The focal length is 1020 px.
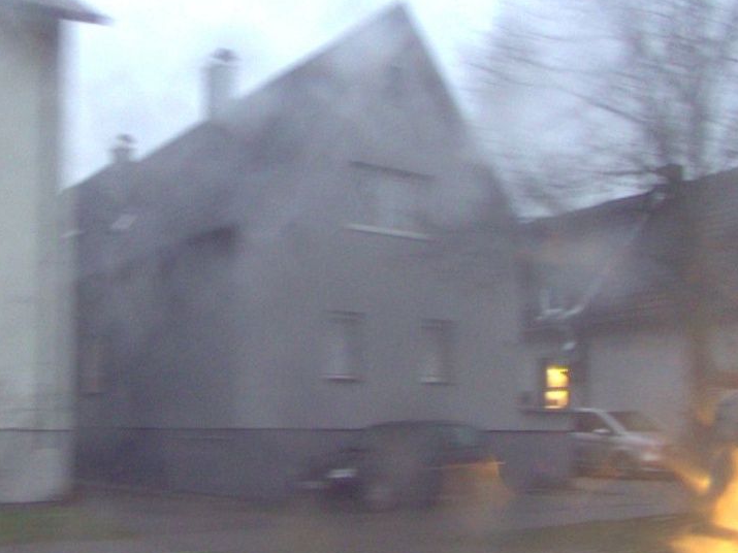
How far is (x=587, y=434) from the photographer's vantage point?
2891cm

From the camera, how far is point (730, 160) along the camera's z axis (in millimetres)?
12653

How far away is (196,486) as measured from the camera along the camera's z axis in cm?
1803

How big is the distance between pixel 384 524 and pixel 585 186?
505cm

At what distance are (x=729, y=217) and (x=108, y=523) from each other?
894 centimetres

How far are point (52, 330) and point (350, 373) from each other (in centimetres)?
624

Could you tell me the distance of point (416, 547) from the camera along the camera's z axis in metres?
11.2

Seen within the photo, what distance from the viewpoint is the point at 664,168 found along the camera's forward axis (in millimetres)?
14511

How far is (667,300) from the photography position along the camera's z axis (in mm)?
15060

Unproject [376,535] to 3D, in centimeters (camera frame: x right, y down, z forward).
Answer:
(9, 292, 1197)

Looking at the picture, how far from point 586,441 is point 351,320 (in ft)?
38.3

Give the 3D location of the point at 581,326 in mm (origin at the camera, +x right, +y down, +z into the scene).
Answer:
(6298, 1551, 33178)

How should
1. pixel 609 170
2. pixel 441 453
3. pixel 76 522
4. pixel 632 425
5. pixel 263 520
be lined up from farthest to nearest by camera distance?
pixel 632 425 → pixel 441 453 → pixel 609 170 → pixel 263 520 → pixel 76 522

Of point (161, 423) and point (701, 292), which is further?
point (161, 423)

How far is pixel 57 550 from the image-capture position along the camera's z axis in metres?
9.38

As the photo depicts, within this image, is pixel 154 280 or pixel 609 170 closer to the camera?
pixel 609 170

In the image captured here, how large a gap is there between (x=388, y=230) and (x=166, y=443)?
5.84m

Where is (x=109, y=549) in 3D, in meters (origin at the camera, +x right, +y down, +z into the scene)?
(-2.56, 2.60, 9.69)

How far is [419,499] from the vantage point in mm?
17037

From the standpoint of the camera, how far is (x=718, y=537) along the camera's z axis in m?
12.0

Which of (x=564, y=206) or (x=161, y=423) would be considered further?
(x=161, y=423)

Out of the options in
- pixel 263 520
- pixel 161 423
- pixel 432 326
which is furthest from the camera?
pixel 432 326

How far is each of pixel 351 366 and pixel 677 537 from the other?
830 centimetres
